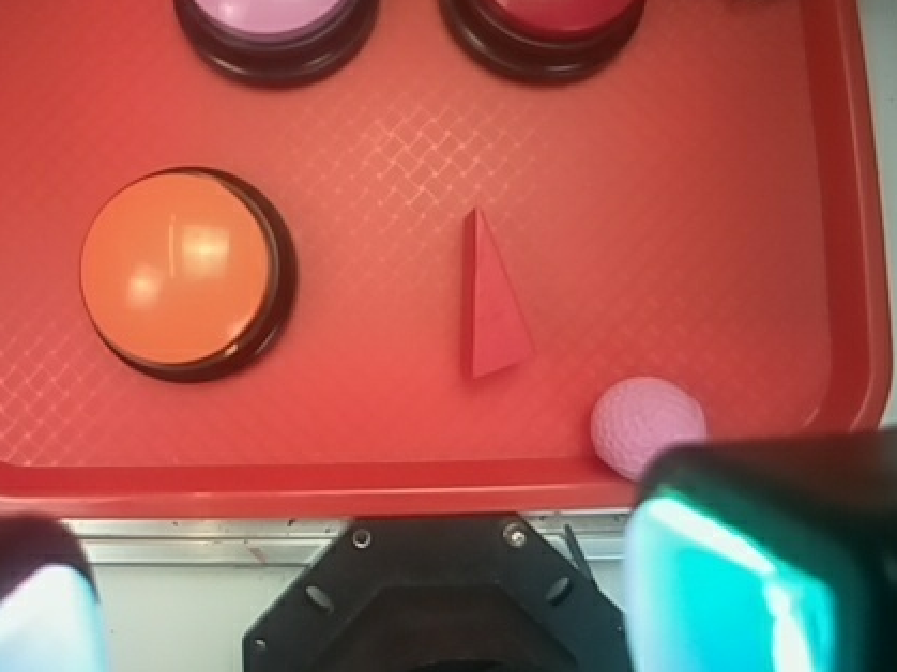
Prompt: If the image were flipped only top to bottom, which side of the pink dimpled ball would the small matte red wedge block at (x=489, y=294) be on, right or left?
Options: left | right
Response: left

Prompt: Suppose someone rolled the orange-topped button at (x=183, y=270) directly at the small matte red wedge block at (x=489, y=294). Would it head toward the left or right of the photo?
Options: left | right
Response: right

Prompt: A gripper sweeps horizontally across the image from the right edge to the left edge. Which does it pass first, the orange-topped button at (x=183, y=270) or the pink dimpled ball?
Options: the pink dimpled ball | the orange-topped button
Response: the pink dimpled ball

